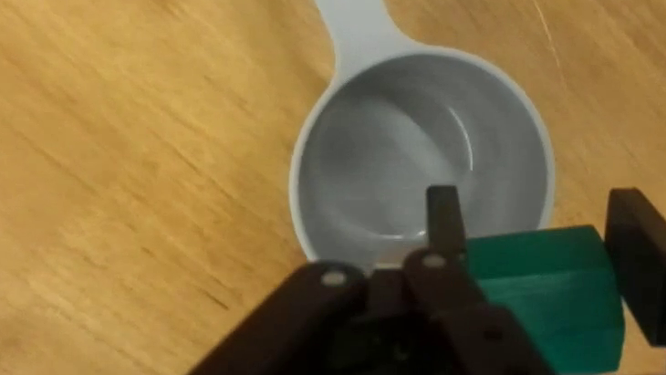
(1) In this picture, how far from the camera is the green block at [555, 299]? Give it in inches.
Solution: Around 6.0 inches.
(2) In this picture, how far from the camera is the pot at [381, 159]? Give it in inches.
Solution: Around 10.3 inches.
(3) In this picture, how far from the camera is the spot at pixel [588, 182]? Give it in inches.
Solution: Around 10.9 inches.
